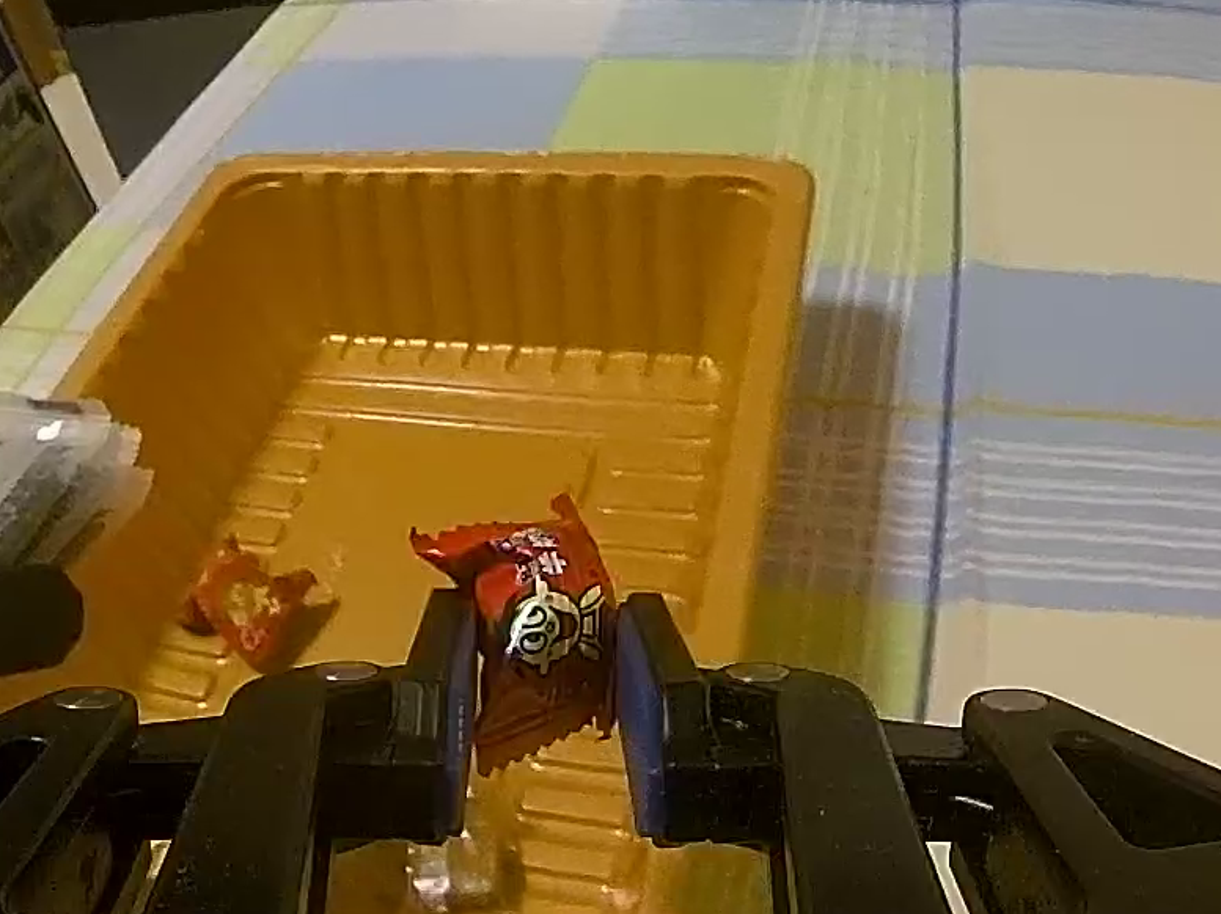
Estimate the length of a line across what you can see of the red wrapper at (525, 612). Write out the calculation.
Physical size: about 2.9 cm
Edge pixels: (499, 523), (562, 737)
Size in pixels = sqrt((562 - 499)^2 + (737 - 523)^2) = 223 px
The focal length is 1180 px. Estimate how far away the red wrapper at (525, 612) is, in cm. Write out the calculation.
Depth = focal length * physical size / size in pixels = 1180 * 2.9 / 223 = 15.3 cm
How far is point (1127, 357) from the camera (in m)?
0.362
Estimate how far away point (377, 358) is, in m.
0.428
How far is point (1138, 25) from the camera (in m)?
0.513
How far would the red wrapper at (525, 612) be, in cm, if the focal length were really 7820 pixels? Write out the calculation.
Depth = focal length * physical size / size in pixels = 7820 * 2.9 / 223 = 101.7 cm
